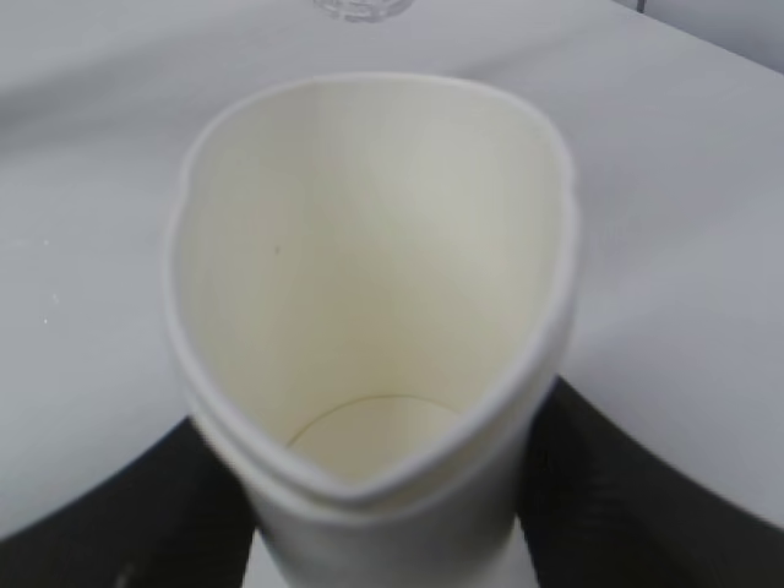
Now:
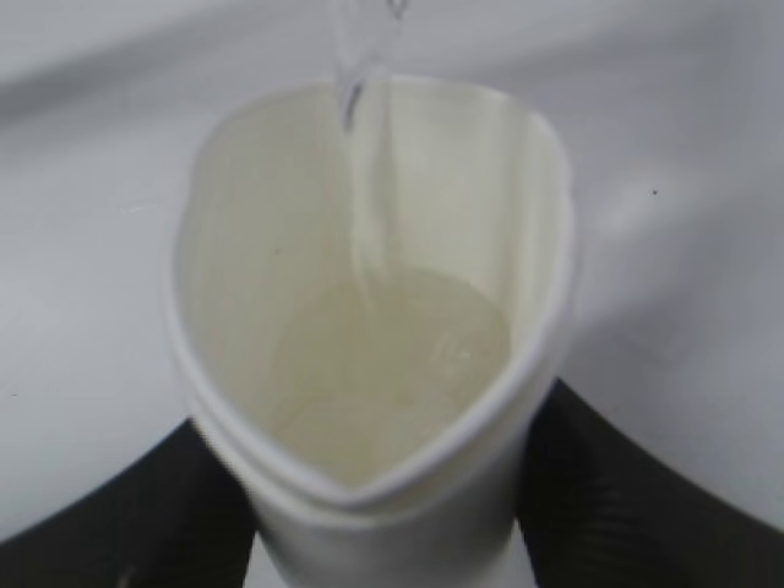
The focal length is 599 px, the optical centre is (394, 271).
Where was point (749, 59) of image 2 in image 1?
[568, 98]
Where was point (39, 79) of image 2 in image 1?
out of view
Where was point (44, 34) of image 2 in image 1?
out of view
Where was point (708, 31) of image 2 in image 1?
[537, 77]
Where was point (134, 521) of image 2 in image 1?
on the gripper
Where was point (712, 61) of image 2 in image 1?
[539, 101]
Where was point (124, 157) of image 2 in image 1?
[4, 193]
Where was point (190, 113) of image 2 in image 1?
[73, 151]
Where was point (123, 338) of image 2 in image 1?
[4, 357]
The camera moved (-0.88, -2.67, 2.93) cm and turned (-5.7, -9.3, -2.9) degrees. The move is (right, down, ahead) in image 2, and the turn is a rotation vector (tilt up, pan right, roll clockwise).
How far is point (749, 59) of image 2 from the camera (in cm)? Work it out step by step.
Match in image 1: (568, 98)
Lens distortion: small
With the camera's turn undone = (568, 98) rotated by (5.7, 9.3, 2.9) degrees = (700, 30)
Disparity in x = 700 - 749 = -49 px
Pixels from centre = 700 - 394 = 306 px
Depth = (focal length * move right - pixels from centre * move ahead) / disparity = (599 * (-0.88) - 306 * 2.93) / (-49) = (-527.12 - 896.58) / (-49) = -1423.7 / (-49) = 29.1 cm
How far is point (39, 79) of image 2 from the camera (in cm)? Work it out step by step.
Match in image 1: out of view, so can't triangulate
Estimated depth ≈ 44.0 cm
